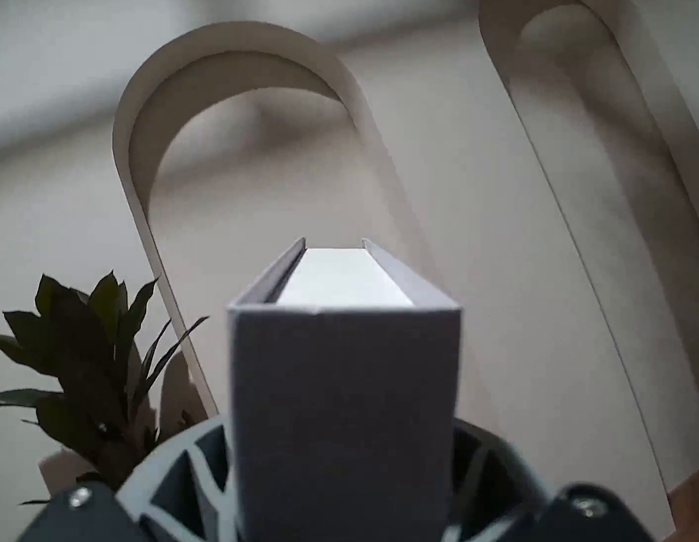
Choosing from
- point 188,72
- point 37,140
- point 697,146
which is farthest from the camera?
point 697,146

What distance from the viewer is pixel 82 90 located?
1.372m

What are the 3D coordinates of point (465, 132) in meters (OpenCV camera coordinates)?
(0.384, -0.460, 1.577)

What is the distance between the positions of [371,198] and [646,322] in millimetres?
1204

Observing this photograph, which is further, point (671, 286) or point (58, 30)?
point (671, 286)

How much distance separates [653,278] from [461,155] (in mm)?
1004

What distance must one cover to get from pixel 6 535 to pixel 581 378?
6.306 ft

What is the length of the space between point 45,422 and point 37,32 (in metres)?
1.192

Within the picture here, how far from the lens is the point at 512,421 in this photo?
149.4cm

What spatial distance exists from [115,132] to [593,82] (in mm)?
1855

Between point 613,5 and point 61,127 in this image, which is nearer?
point 61,127

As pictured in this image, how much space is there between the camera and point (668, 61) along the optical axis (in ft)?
5.856

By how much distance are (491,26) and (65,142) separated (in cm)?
163.1

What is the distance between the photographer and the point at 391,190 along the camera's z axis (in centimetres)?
160.6

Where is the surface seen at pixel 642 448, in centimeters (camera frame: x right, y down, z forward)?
(102.3, 61.8, 157.3)

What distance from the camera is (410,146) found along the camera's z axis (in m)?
1.537

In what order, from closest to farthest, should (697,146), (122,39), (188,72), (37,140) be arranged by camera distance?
(37,140) → (122,39) → (188,72) → (697,146)

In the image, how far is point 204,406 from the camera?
4.332 feet

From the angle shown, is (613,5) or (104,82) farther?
(613,5)

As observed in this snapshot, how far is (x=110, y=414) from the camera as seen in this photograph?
1089 millimetres

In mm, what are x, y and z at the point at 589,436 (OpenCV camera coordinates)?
(801, 552, 1539)

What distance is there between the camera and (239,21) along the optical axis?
1.490m

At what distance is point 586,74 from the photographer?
1.932 meters
